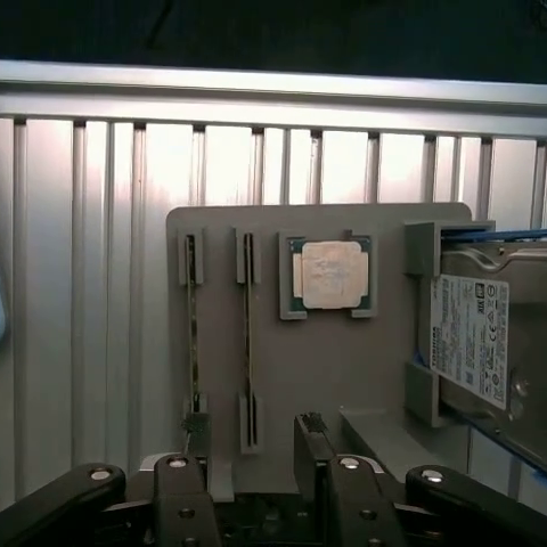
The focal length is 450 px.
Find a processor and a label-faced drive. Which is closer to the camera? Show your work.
Processor: pixel (331, 275), depth ≈ 29.1 cm
Label-faced drive: pixel (501, 354), depth ≈ 21.6 cm
Depths: 21.6 < 29.1
Closer to the camera: label-faced drive
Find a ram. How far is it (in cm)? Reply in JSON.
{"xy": [250, 331], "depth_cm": 29.4}
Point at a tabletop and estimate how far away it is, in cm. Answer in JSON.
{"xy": [87, 228], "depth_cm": 30.3}
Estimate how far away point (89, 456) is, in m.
0.31
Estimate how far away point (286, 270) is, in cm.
29.3
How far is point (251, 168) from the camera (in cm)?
30.6
